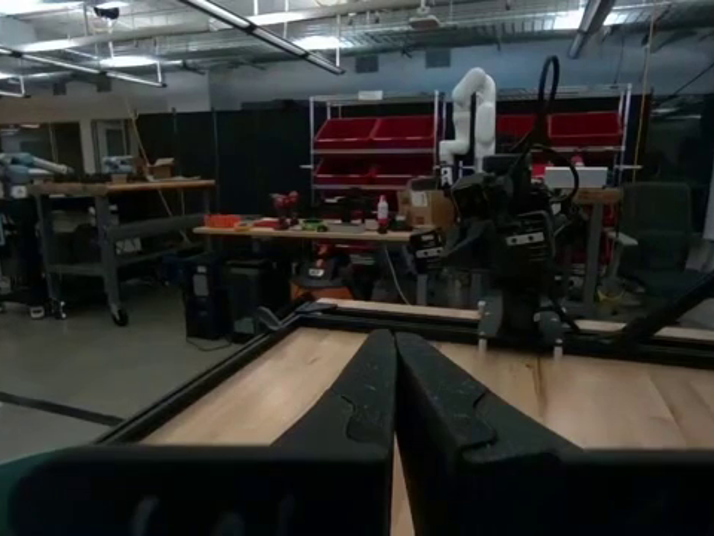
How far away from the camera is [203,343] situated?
10.408 ft

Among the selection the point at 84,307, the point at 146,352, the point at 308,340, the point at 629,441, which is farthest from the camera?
the point at 84,307

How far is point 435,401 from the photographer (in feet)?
0.236

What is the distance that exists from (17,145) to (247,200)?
2.758m

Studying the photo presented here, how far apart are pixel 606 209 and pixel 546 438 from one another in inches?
118.29

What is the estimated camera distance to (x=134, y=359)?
291.5cm

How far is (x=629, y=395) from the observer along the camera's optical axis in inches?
22.35

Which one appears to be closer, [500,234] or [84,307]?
[500,234]

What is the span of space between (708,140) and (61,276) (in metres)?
5.334

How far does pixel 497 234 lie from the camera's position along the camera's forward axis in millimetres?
577

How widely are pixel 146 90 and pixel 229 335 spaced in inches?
134.70

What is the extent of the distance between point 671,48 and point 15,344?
5500 millimetres

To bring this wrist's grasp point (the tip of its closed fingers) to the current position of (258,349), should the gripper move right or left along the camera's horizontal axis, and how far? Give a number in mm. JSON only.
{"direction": "left", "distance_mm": 158}

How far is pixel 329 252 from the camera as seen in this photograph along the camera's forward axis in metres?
3.276

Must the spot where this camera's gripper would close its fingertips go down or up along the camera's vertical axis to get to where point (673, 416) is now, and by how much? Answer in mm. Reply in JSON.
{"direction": "down", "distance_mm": 142}

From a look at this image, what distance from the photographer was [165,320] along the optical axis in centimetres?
362.6

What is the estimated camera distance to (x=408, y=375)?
8.3 centimetres

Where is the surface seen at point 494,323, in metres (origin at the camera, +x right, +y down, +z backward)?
(0.206, 0.084, -0.723)

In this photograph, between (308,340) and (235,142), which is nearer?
(308,340)

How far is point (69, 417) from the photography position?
2.264 metres

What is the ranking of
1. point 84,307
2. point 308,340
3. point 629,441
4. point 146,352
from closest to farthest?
1. point 629,441
2. point 308,340
3. point 146,352
4. point 84,307

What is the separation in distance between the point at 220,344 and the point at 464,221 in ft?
9.170

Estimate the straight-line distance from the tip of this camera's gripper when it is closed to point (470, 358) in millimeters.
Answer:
609

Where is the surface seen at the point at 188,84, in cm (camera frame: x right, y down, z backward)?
(-182.4, -198.2, -518.9)

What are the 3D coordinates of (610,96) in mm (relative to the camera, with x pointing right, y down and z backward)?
(1904, -1290, -3608)

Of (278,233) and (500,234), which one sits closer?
(500,234)

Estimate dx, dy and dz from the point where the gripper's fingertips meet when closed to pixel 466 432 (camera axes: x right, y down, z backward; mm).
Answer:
(4, 1, 47)
